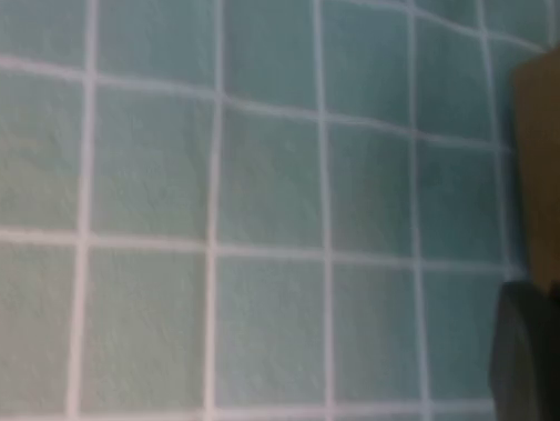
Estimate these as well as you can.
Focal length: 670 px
- At what distance from the camera does pixel 49,227 appear (cm)? A rough figure will do.
- 20 centimetres.
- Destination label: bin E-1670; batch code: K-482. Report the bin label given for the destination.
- The destination bin label is E-1670.
- Which is closer to where the photo was taken from, pixel 394,81 or the mat at 225,204?
- The mat at 225,204.
- Less than 11 centimetres between the lens and pixel 47,274? Return a boolean.
- False
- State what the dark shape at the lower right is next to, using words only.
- Below the brown object
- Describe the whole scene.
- A pale blue-green surface with a grid of white lines fills most of the view, and it looks like cloth or a mat. Part of a plain brown object shows at the right edge, with a dark shape below it that may be part of the gripper. The picture is dim and slightly blurry.
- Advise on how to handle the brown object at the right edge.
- Move the camera to see all of it first, then grip it gently, since its material is unclear.
